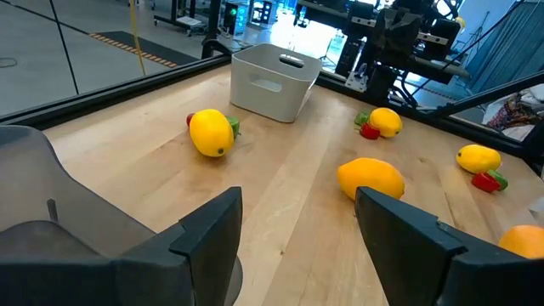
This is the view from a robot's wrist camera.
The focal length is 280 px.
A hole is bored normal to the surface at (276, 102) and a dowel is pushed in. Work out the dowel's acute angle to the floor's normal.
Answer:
about 85 degrees
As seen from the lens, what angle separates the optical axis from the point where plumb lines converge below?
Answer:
about 59 degrees
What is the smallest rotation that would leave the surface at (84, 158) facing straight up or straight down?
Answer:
about 0 degrees
